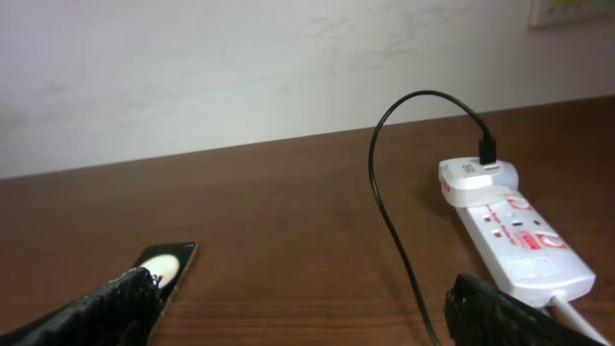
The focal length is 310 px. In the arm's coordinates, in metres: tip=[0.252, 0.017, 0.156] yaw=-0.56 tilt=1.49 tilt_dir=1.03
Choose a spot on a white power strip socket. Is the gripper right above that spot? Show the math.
White power strip socket: pixel (539, 270)
Where the gripper would land: below the image
Offset right in the image ≈ 0.164 m
Offset up in the image ≈ 0.115 m
Image right, in the arm's axes = (cos(yaw), sin(yaw)) = (cos(-0.56), sin(-0.56)) = (0.847, -0.531)
Image up, in the arm's axes = (-sin(yaw), cos(yaw)) = (0.531, 0.847)
Move = offset right * image right + offset up * image up = 0.164 * (0.847, -0.531) + 0.115 * (0.531, 0.847) = (0.200, 0.010) m
Target = tip + move = (0.252, 0.017) + (0.200, 0.010) = (0.452, 0.027) m
Distance to move = sqrt(0.200^2 + 0.010^2) = 0.200 m
Lined up (within 0.02 m)? 0.200 >= 0.02, so no
